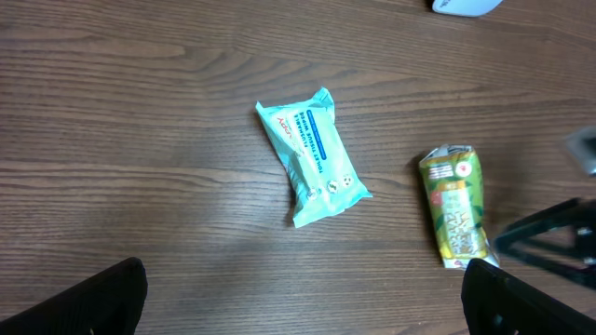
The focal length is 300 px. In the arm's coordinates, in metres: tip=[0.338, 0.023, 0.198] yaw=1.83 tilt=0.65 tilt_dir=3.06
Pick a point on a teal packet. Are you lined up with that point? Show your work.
Teal packet: at (299, 122)
Where the gripper would land, going straight down: (245, 233)
Offset right in the picture ≈ 0.044 m
Offset up in the picture ≈ 0.104 m
Picture right, in the arm's axes = (cos(yaw), sin(yaw)) = (cos(1.83), sin(1.83)) = (-0.256, 0.967)
Picture up, in the arm's axes = (-sin(yaw), cos(yaw)) = (-0.967, -0.256)
Move = offset right × picture right + offset up × picture up = 0.044 × (-0.256, 0.967) + 0.104 × (-0.967, -0.256) = (-0.112, 0.016) m
Target = tip + move = (0.338, 0.023) + (-0.112, 0.016) = (0.226, 0.039) m
Length of the move = √((-0.112)² + 0.016²) = 0.113 m
Lined up (within 0.02 m)? 0.113 ≥ 0.02, so no
